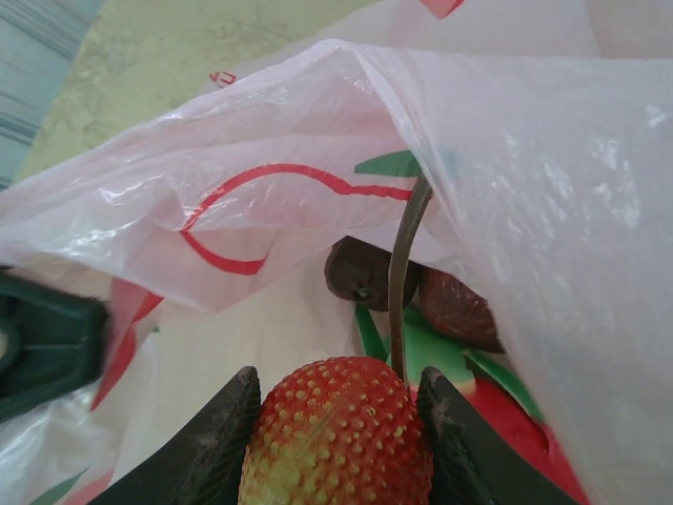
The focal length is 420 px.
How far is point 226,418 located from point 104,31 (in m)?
0.486

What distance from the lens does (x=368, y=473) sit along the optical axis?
2.96 inches

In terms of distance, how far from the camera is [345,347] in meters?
0.283

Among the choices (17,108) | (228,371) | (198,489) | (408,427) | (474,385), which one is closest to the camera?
(198,489)

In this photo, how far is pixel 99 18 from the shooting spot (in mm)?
431

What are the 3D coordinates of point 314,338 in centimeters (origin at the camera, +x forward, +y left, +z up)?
(29.4, 1.4, -6.2)

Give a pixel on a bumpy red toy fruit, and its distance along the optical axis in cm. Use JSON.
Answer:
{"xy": [337, 431], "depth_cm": 7.9}

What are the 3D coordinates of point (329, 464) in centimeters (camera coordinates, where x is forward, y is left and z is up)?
(7.5, 0.1, -3.9)

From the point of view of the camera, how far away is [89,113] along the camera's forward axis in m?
0.415

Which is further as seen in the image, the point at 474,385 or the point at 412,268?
the point at 412,268

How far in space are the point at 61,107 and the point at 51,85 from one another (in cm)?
9.8

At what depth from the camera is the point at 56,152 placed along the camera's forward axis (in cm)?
42.5

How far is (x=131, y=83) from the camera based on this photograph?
0.399 metres

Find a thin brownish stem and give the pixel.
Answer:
(398, 263)

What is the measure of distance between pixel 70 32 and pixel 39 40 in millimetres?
37

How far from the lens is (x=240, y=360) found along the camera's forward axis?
31.5 centimetres

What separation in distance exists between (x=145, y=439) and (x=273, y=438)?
313 mm

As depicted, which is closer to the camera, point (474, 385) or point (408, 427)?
point (408, 427)

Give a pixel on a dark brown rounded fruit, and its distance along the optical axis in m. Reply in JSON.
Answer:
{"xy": [363, 271], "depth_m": 0.220}

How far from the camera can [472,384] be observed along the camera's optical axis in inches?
7.71
